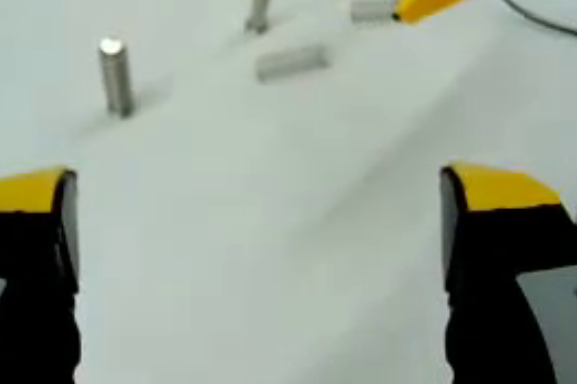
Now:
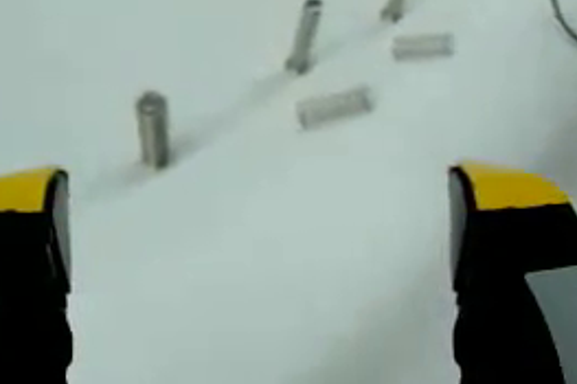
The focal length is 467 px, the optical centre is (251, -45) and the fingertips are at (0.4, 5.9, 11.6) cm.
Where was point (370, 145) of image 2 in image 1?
[327, 101]
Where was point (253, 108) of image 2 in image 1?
[214, 62]
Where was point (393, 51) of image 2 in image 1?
[351, 14]
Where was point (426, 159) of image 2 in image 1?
[382, 116]
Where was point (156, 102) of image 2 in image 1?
[119, 50]
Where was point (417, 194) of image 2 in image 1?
[374, 151]
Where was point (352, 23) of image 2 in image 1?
out of view
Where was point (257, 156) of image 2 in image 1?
[217, 109]
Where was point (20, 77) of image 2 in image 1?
out of view
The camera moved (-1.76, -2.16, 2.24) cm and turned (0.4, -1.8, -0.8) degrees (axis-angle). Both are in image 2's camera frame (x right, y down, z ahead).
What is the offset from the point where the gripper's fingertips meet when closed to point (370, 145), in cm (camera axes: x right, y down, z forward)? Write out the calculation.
In image 1: (327, 101)
Lens distortion: too large to triangulate
Estimated depth ≈ 26.8 cm
Right of the camera ≈ 7.4 cm
Down from the camera ≈ 11.9 cm
Offset = (right, down, depth) - fingertips = (7.4, 11.9, 26.8) - (0.4, 5.9, 11.6) = (7.0, 6.0, 15.2) cm
Would the fingertips close on that exact spot? no
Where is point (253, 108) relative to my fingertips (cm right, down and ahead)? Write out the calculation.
In image 1: (214, 62)
Lens distortion: too large to triangulate
Estimated depth ≈ 28.3 cm
Right of the camera ≈ 0.1 cm
Down from the camera ≈ 9.6 cm
Offset = (right, down, depth) - fingertips = (0.1, 9.6, 28.3) - (0.4, 5.9, 11.6) = (-0.3, 3.7, 16.7) cm
Would the fingertips close on that exact spot? no
